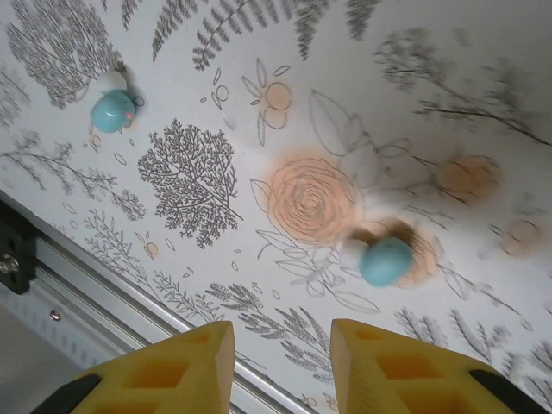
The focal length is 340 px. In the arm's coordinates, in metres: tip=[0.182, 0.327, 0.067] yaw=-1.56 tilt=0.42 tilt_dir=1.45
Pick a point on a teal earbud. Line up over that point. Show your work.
Teal earbud: pixel (385, 260)
Spot straight below the gripper: (335, 243)
Offset right in the image ≈ 0.022 m
Offset up in the image ≈ 0.003 m
Image right, in the arm's axes = (cos(yaw), sin(yaw)) = (cos(-1.56), sin(-1.56)) = (0.011, -1.000)
Image up, in the arm's axes = (-sin(yaw), cos(yaw)) = (1.000, 0.011)
Move = offset right · image right + offset up · image up = 0.022 · (0.011, -1.000) + 0.003 · (1.000, 0.011) = (0.003, -0.022) m
Goal = tip + move = (0.182, 0.327) + (0.003, -0.022) = (0.185, 0.305) m
Length of the move = √(0.003² + (-0.022)²) = 0.022 m
Lined up already (within 0.02 m)? 0.022 ≥ 0.02, so no
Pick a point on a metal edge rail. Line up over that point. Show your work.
Metal edge rail: pixel (103, 293)
Spot straight below the gripper: (335, 243)
Offset right in the image ≈ -0.158 m
Offset up in the image ≈ -0.071 m
Image right, in the arm's axes = (cos(yaw), sin(yaw)) = (cos(-1.56), sin(-1.56)) = (0.011, -1.000)
Image up, in the arm's axes = (-sin(yaw), cos(yaw)) = (1.000, 0.011)
Move = offset right · image right + offset up · image up = -0.158 · (0.011, -1.000) + (-0.071) · (1.000, 0.011) = (-0.073, 0.157) m
Goal = tip + move = (0.182, 0.327) + (-0.073, 0.157) = (0.109, 0.484) m
Length of the move = √((-0.073)² + 0.157²) = 0.173 m
Lined up already (within 0.02 m)? 0.173 ≥ 0.02, so no
